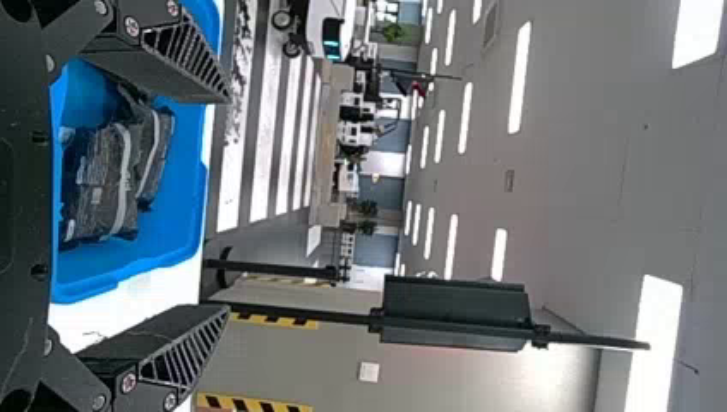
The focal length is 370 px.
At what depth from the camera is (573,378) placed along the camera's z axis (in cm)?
249.0

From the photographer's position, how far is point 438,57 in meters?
8.664

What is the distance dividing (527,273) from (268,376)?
258.6 centimetres

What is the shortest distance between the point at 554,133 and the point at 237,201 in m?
2.886

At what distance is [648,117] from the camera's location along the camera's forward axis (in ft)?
7.343

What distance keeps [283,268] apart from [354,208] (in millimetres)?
8427

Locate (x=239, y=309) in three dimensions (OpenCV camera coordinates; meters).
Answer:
(-0.583, 0.492, 1.729)

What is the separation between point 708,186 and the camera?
1.783 meters

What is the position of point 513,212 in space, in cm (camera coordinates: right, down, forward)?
(168.1, 8.2, 416.2)

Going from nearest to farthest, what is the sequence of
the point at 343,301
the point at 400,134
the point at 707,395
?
1. the point at 707,395
2. the point at 343,301
3. the point at 400,134

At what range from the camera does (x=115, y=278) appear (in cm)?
33.8

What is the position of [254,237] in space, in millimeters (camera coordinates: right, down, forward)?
(-1042, 316, 3540)

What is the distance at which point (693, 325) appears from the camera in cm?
177.8

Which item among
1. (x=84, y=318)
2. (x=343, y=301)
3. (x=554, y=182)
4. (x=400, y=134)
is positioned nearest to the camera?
(x=84, y=318)

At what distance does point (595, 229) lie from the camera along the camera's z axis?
265.4 cm

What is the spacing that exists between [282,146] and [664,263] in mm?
3480

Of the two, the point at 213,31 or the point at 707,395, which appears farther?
the point at 707,395

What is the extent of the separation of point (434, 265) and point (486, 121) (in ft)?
10.369

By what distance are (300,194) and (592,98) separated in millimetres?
3940

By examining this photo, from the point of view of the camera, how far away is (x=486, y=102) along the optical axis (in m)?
5.569

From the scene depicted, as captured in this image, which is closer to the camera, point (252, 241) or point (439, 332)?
point (439, 332)

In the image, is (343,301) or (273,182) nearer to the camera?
(343,301)

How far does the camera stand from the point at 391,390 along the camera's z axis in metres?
2.478
